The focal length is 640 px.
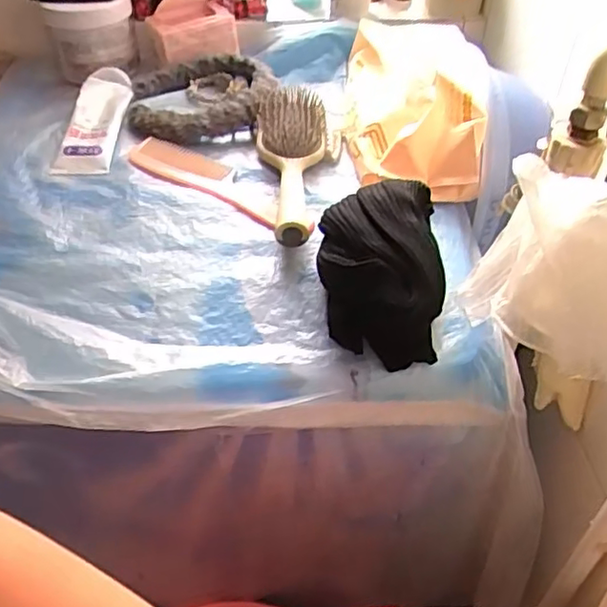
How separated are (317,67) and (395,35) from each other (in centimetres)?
10.4

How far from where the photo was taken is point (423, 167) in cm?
61.1

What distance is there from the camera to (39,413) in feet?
1.61

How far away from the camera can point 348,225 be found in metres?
0.51

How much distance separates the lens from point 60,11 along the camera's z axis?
69.1cm

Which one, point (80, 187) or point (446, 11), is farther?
point (446, 11)

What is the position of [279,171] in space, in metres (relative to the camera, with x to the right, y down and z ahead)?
(-0.024, -0.128, 0.615)

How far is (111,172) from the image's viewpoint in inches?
24.65

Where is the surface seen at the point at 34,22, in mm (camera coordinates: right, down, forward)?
(-306, -320, 724)

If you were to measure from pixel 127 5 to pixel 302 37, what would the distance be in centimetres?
20.5

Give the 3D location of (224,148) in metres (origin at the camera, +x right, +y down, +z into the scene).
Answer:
(-0.082, -0.161, 0.662)

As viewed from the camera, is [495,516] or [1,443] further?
[495,516]

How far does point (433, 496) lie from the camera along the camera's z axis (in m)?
0.60

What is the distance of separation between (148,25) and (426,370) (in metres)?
0.53

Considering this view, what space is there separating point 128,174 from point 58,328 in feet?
0.62

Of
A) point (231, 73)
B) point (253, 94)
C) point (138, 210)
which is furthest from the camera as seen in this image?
point (231, 73)

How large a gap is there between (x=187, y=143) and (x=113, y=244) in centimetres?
15.4

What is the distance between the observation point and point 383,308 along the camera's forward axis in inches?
18.79

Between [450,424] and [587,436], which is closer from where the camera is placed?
[450,424]

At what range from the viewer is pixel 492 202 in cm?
62.3

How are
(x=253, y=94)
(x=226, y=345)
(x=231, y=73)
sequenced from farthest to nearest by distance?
(x=231, y=73) > (x=253, y=94) > (x=226, y=345)

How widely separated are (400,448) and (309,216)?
0.23 m

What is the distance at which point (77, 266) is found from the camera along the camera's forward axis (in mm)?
555
